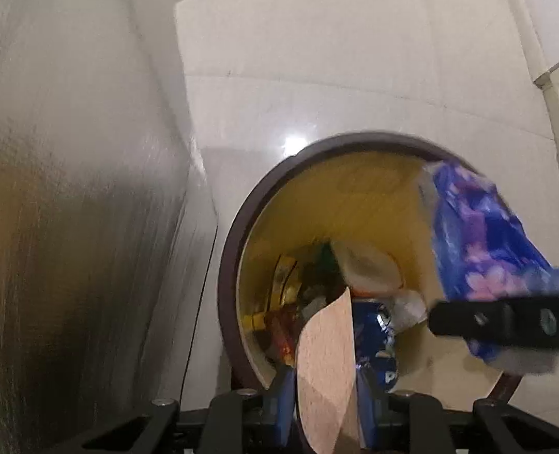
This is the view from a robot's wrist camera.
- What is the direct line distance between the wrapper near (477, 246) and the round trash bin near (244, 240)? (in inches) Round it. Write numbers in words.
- six inches
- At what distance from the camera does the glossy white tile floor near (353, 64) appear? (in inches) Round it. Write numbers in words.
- thirty-six inches
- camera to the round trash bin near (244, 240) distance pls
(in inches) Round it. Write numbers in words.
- ten inches
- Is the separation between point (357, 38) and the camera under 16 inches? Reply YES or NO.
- NO
